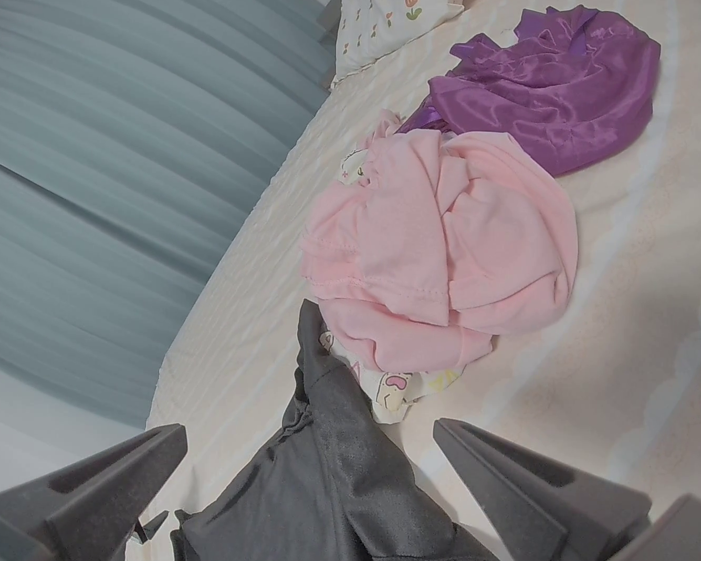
[request] Now determine: the surface at (500, 429) or the surface at (98, 180), which is farther from the camera?
[reply] the surface at (98, 180)
[request] camera to the surface at (163, 228) distance pls
[reply] 123.2 cm
[request] Depth of the surface at (303, 145) minus depth of the surface at (360, 475)?
[reply] 74.9 cm
[request] Would you say the surface at (56, 286) lies more than 46 cm from where the camera is? (Y/N)
[reply] Y
[request] How far does the surface at (261, 413) lie from the point of view of this shot?
[reply] 32.8 cm
